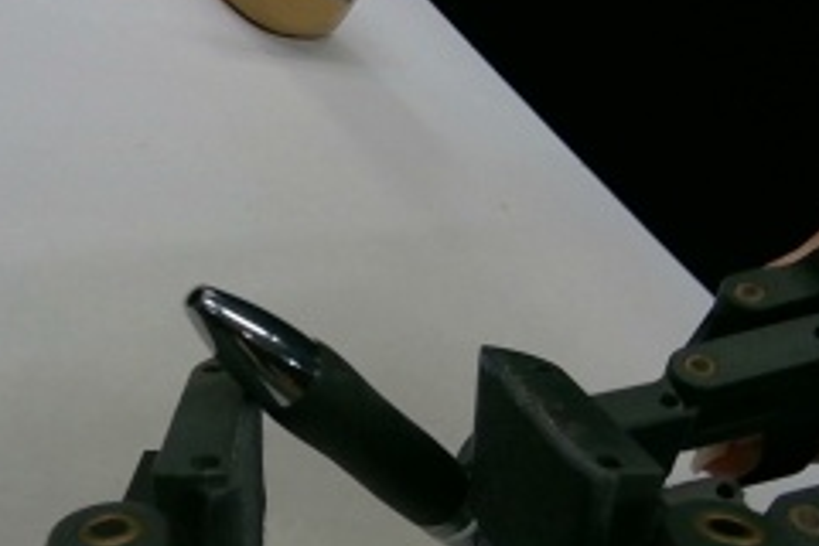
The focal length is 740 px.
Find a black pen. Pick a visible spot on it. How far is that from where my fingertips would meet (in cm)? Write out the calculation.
Where the fingertips would meet: at (373, 407), depth: about 11.4 cm
Black pen: at (312, 394), depth: about 8.8 cm
Ahead = object depth - fingertip depth = 8.8 - 11.4 = -2.6 cm
Right of the fingertips: about -0.9 cm
Down from the fingertips: about -0.3 cm
Total distance = sqrt(ahead^2 + right^2 + down^2) = sqrt((-2.6)^2 + (-0.9)^2 + (-0.3)^2) = 2.8 cm
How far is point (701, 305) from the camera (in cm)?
46.7
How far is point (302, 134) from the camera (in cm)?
31.7
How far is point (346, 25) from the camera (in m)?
0.429
